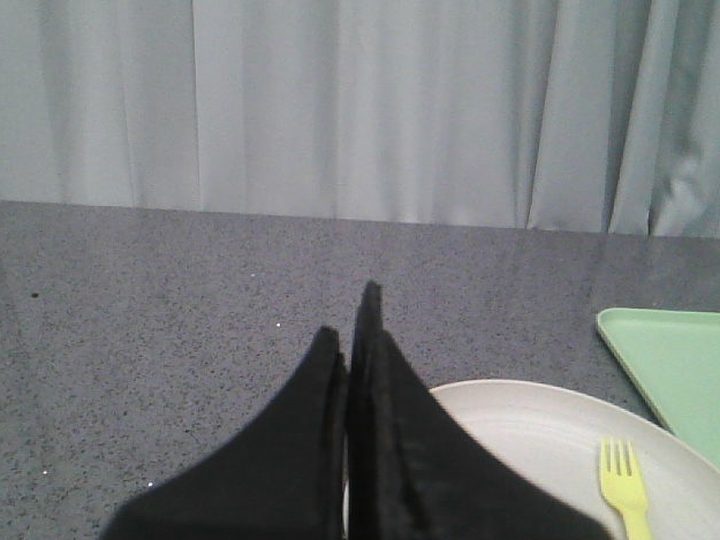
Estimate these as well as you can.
> So how far away from us is point x=334, y=221 in this picture?
A. 15 inches
B. 30 inches
B
> So how far away from us is point x=52, y=318 in this picture?
A. 20 inches
B. 40 inches
A
> So how far away from us is point x=177, y=183 in this picture?
A. 15 inches
B. 4 inches
C. 29 inches
D. 8 inches
C
> So how far away from us is point x=619, y=442 in this picture?
A. 9 inches
B. 15 inches
B
> So how far away from us is point x=682, y=265 in this picture?
A. 19 inches
B. 27 inches
C. 37 inches
D. 52 inches
B
